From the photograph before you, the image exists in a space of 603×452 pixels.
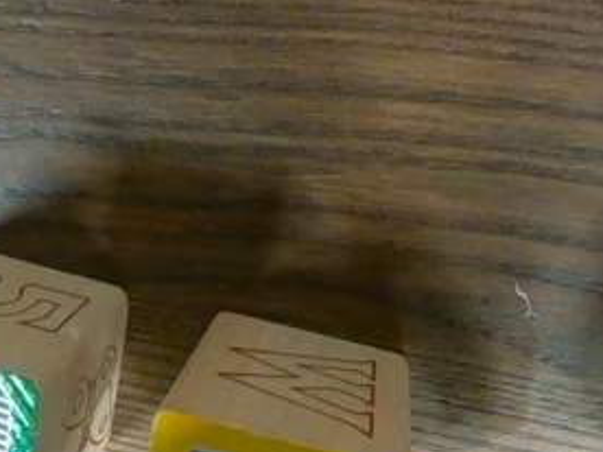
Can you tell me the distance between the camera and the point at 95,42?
0.099 metres

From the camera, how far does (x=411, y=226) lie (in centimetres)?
10.1

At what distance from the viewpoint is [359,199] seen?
0.330 feet

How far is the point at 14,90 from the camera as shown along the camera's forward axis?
0.336 ft

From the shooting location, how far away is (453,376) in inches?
4.18

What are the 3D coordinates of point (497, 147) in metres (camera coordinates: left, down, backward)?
(-0.026, -0.010, -0.096)

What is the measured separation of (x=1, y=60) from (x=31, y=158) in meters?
0.014

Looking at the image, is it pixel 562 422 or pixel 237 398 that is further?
pixel 562 422

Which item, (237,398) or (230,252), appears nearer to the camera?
(237,398)

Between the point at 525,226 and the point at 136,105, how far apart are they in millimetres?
57

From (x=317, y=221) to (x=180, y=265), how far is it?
0.87 inches

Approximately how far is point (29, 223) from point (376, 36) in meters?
0.059

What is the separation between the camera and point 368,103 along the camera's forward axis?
0.097 meters

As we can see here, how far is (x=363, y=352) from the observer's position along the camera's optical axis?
0.104m

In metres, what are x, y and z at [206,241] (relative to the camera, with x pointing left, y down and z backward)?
(0.014, 0.002, -0.105)

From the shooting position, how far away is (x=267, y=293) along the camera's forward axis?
0.106 metres

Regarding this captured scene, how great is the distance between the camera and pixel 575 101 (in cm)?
9.4

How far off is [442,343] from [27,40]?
0.074 m

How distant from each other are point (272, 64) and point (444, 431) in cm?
6.1

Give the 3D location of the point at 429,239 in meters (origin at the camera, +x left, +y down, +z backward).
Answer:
(-0.018, 0.002, -0.101)
